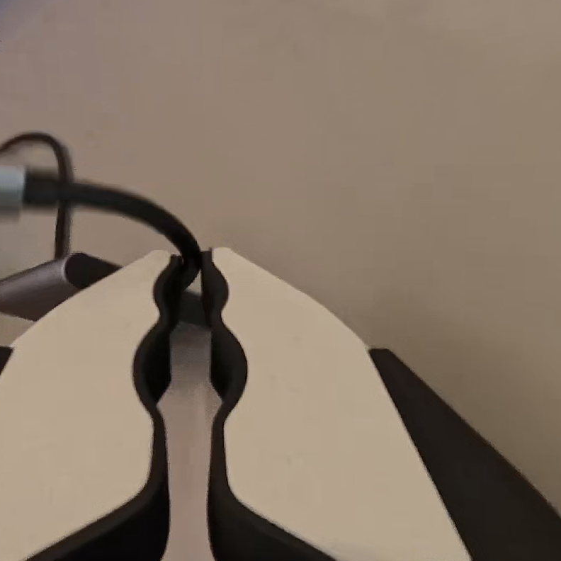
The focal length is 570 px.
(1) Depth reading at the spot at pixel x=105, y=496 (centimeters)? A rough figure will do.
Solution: 7
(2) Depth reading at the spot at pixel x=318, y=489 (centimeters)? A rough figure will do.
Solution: 7
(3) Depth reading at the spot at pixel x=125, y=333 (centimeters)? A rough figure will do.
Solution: 9
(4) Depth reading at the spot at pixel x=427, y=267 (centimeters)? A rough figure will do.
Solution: 20
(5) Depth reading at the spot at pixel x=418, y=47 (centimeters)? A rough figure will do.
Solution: 24
